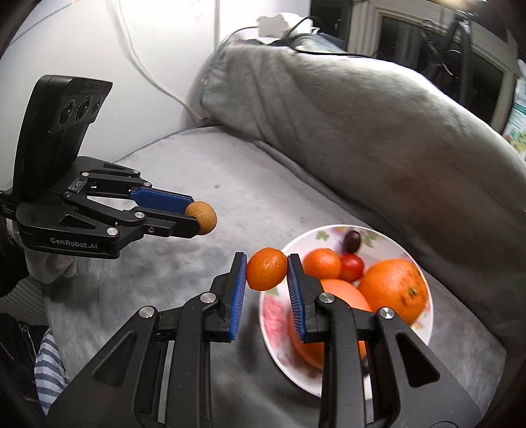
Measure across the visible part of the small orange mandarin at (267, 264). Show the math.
Physical size ~ 2.6 cm
Endpoints: (267, 247), (267, 290)
Size in pixels = 290 - 247 = 43 px
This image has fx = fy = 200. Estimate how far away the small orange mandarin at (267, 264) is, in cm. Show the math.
Depth = focal length * physical size / size in pixels = 200 * 2.6 / 43 = 12.1 cm
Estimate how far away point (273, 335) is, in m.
0.133
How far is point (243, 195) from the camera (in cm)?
28.0
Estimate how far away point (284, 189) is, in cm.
29.3
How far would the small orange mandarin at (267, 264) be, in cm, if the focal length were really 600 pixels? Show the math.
Depth = focal length * physical size / size in pixels = 600 * 2.6 / 43 = 36.3 cm
